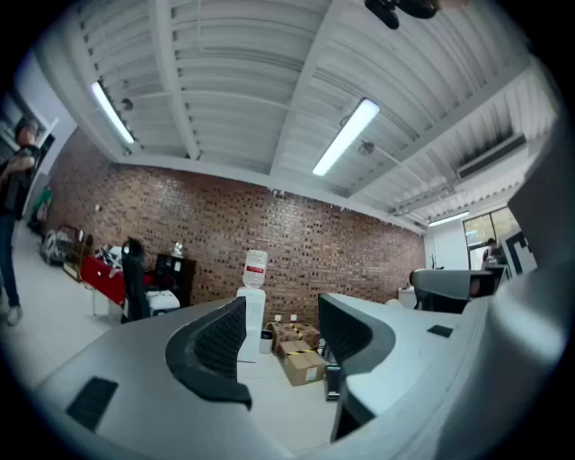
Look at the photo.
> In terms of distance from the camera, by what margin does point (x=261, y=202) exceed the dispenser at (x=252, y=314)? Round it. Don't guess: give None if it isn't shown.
0.9 m
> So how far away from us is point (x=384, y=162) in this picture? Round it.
1.8 m
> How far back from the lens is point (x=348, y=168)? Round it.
2.2 m
